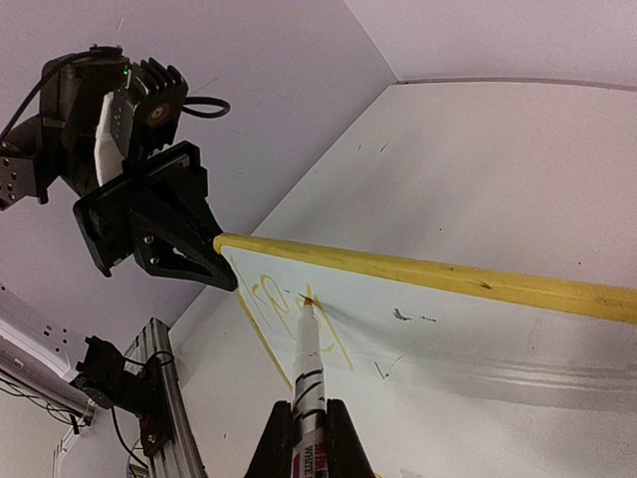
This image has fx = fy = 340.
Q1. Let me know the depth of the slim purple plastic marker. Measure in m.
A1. No slim purple plastic marker visible.

